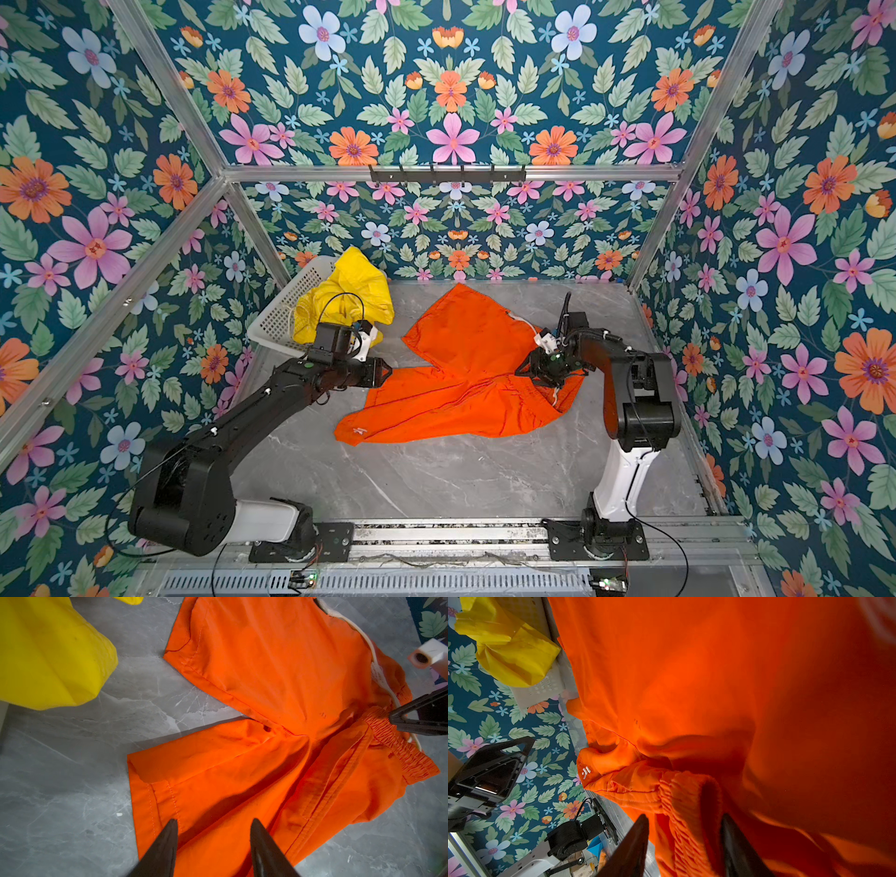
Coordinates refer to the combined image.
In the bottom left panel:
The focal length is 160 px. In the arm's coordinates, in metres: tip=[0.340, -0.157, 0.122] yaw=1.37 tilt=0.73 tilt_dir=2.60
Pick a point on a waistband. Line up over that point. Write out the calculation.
Waistband: at (397, 740)
Spot straight below the gripper: (188, 801)
Offset right in the image ≈ 0.350 m
Offset up in the image ≈ 0.084 m
Image right, in the arm's axes = (cos(yaw), sin(yaw)) = (cos(1.37), sin(1.37)) = (0.199, 0.980)
Image up, in the arm's axes = (-sin(yaw), cos(yaw)) = (-0.980, 0.199)
Move = offset right * image right + offset up * image up = 0.350 * (0.199, 0.980) + 0.084 * (-0.980, 0.199) = (-0.013, 0.360) m
Goal = tip + move = (0.340, -0.157) + (-0.013, 0.360) = (0.327, 0.203) m
Length of the move = sqrt((-0.013)^2 + 0.360^2) = 0.360 m
Lined up already (within 0.02 m)? 0.360 >= 0.02, so no
